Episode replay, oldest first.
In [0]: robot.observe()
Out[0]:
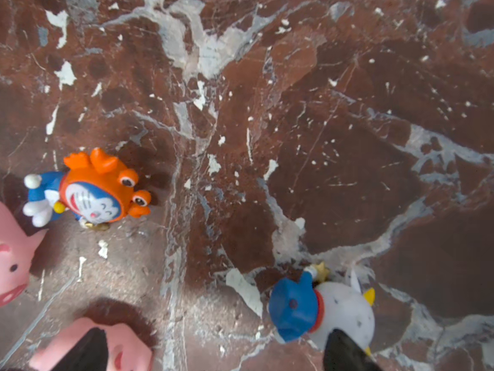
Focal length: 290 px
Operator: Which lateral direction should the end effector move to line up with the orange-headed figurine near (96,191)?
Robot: Left.
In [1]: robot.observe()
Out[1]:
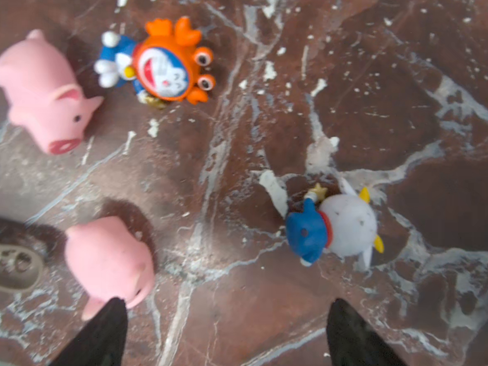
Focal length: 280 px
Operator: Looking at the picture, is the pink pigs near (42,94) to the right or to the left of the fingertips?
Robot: Left.
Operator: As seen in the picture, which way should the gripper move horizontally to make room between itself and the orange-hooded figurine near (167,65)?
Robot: Right.
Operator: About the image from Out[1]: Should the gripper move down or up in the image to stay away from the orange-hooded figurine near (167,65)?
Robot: Down.
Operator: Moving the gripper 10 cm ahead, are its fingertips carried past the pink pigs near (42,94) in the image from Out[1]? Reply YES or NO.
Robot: YES.
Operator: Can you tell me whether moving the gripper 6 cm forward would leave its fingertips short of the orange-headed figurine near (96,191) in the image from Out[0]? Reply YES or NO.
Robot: NO.
